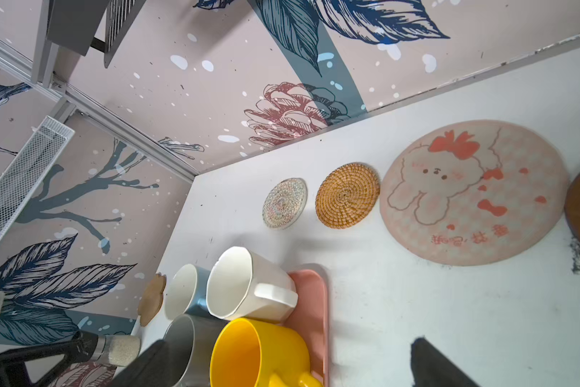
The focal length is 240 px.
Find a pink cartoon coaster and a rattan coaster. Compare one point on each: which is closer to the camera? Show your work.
Pink cartoon coaster: pixel (472, 198), depth ≈ 27.2 cm
Rattan coaster: pixel (349, 189), depth ≈ 38.1 cm
Comparison: 27.2 < 38.1
Answer: pink cartoon coaster
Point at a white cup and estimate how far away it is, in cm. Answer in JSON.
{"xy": [251, 289], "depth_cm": 27.2}
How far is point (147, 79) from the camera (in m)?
0.55
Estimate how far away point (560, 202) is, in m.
0.22
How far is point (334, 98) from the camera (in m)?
0.46
